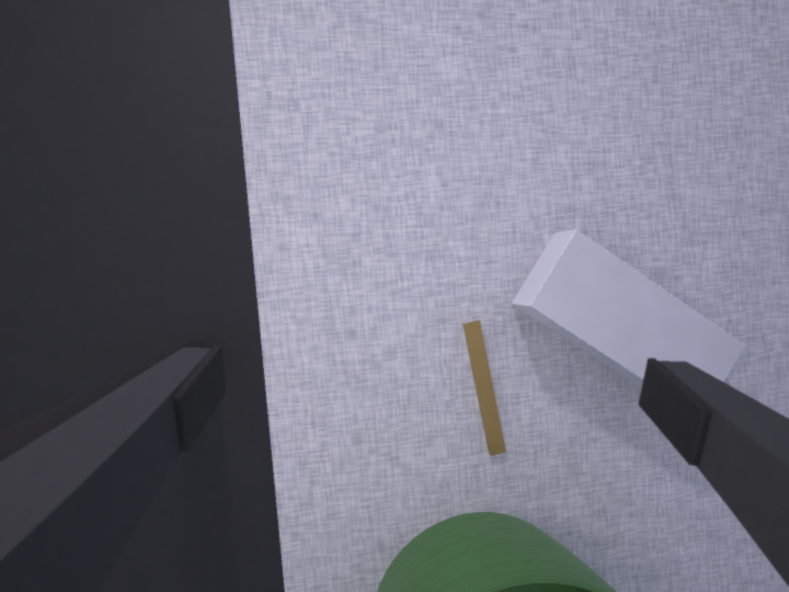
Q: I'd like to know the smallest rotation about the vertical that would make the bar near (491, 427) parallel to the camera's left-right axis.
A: about 78°
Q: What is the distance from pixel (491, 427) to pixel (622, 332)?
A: about 14.4 cm
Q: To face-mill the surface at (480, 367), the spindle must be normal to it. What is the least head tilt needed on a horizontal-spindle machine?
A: about 90°
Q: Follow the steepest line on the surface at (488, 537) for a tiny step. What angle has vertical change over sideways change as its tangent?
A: about 84°
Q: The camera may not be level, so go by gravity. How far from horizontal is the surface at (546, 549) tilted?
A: about 86°
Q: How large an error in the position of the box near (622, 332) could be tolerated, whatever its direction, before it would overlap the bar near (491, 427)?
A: about 3.5 cm
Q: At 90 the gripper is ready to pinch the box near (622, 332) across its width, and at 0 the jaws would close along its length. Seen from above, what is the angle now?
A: about 30°
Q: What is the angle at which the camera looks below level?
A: about 82°
